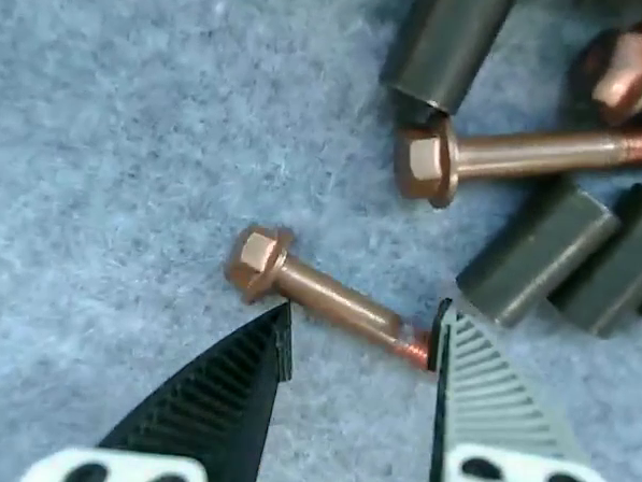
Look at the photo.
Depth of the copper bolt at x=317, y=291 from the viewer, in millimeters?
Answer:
I'd estimate 113 mm.
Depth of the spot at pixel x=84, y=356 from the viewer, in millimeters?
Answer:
I'd estimate 125 mm.
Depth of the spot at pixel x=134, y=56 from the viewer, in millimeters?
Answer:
I'd estimate 99 mm.
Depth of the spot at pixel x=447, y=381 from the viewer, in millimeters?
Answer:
I'd estimate 97 mm.
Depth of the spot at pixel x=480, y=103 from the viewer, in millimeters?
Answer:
I'd estimate 103 mm.
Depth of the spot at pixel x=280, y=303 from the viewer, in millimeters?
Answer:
I'd estimate 121 mm.
